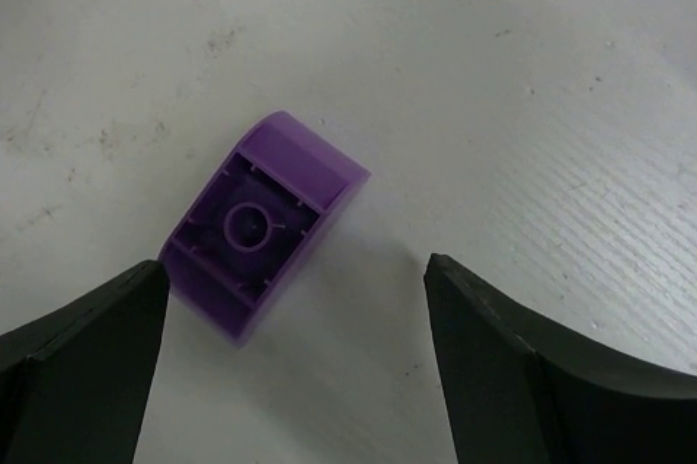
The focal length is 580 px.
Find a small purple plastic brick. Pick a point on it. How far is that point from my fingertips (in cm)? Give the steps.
Where the fingertips would meet: pixel (295, 270), depth: about 14.9 cm
Small purple plastic brick: pixel (285, 184), depth: about 15.1 cm
Ahead = object depth - fingertip depth = 15.1 - 14.9 = 0.2 cm
Right of the fingertips: about -0.3 cm
Down from the fingertips: about -2.2 cm
Distance = sqrt(ahead^2 + right^2 + down^2) = sqrt(0.2^2 + (-0.3)^2 + (-2.2)^2) = 2.2 cm
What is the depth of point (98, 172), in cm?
18.5
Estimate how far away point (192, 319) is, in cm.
17.4
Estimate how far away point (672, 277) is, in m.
0.151
